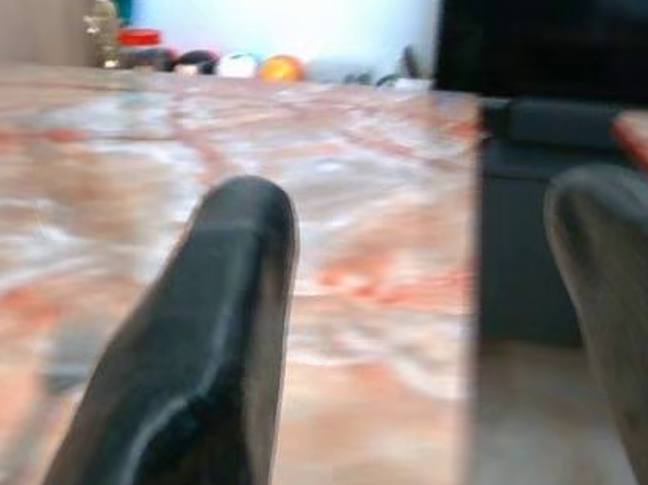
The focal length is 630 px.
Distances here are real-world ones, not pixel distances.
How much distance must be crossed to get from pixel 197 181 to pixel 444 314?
0.260 metres

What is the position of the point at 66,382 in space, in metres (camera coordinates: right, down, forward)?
(-0.114, 0.062, 0.285)

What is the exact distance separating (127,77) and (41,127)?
266 millimetres

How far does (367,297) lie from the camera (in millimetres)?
360

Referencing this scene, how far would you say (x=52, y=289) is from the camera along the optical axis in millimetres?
360

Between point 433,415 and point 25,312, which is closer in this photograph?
point 433,415

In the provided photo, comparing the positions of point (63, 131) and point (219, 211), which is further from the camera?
point (63, 131)

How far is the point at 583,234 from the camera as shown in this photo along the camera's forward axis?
93mm

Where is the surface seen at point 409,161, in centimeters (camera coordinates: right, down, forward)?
(8.1, -7.7, 58.9)

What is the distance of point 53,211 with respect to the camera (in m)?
0.461

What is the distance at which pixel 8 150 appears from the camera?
592 millimetres

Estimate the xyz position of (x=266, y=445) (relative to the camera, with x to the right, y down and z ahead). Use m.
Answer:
(-0.007, 0.024, 0.076)

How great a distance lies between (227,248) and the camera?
2.94 inches

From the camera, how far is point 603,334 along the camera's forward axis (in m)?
0.089

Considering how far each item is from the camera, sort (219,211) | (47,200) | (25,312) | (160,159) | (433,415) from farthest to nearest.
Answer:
(160,159), (47,200), (25,312), (433,415), (219,211)

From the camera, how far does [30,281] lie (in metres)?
0.367

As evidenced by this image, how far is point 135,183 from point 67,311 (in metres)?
0.195

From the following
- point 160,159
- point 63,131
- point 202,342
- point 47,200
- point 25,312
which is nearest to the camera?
point 202,342

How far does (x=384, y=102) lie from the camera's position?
31.88 inches

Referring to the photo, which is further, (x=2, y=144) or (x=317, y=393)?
(x=2, y=144)

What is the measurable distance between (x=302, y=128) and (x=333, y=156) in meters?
0.105

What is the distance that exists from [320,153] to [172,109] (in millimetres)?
236

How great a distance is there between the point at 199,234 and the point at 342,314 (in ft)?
0.878
